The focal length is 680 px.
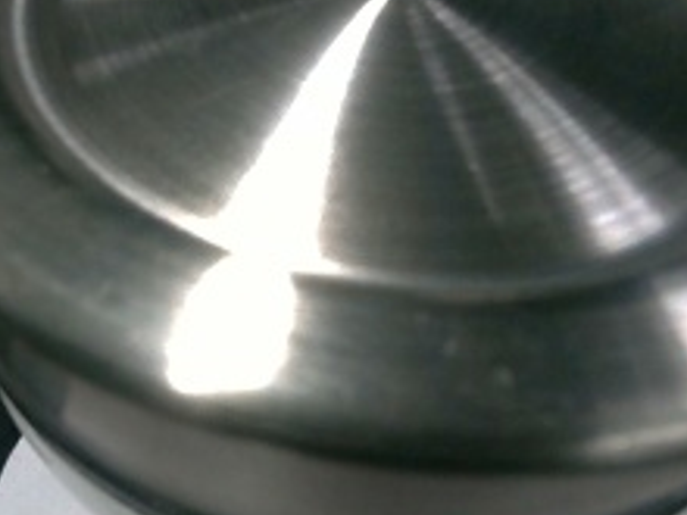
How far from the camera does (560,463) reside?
54 millimetres

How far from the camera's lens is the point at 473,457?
0.175 ft

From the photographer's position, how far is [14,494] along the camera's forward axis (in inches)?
7.76

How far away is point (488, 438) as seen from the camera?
0.176ft

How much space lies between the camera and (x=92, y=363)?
0.178ft

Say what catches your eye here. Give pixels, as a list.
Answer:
- jar (370, 260)
